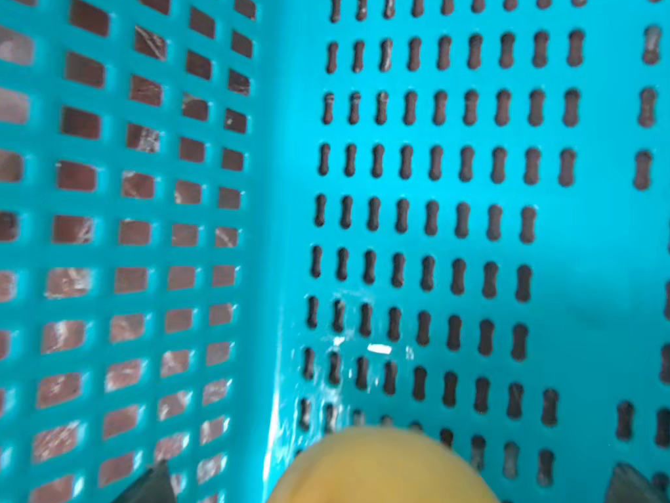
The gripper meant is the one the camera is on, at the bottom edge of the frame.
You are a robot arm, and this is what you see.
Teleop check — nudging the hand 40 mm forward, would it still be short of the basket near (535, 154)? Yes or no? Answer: Yes.
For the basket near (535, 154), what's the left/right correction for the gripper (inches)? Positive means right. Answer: 1.6
